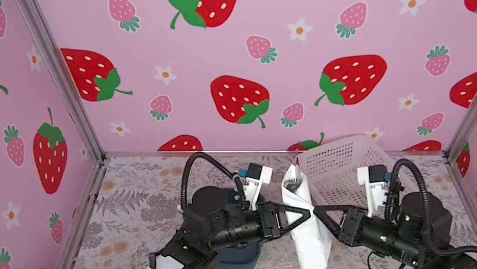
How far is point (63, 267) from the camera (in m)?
1.029
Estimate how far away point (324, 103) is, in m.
1.138
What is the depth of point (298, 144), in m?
1.267
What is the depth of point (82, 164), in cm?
120.5
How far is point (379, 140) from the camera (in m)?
1.248
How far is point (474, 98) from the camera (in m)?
1.112
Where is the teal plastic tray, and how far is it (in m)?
(241, 260), 0.914 m
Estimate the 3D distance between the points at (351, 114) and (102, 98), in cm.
76.0
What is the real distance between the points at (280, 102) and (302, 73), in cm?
11.6
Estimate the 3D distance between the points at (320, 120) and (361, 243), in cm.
62.4
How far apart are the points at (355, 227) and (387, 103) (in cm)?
66.3
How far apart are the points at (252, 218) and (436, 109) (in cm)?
81.6
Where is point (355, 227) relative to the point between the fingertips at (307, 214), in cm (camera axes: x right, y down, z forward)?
6.7, 1.6, -8.8
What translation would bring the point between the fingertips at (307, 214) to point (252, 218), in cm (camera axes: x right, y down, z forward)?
-10.4, 0.4, -4.2
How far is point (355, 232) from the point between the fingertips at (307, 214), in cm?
11.3
